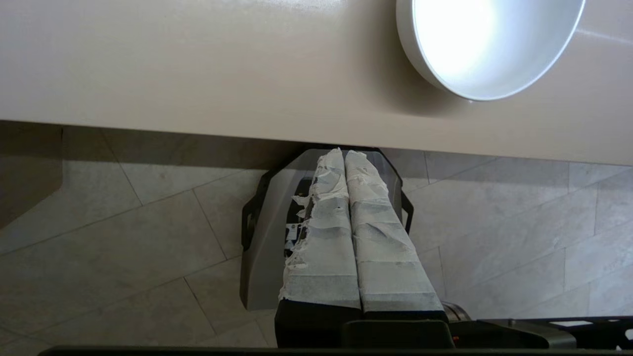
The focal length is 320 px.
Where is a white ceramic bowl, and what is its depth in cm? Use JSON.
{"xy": [482, 45], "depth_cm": 23.3}
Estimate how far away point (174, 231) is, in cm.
120.2
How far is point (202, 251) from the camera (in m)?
1.254
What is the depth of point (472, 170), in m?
1.369
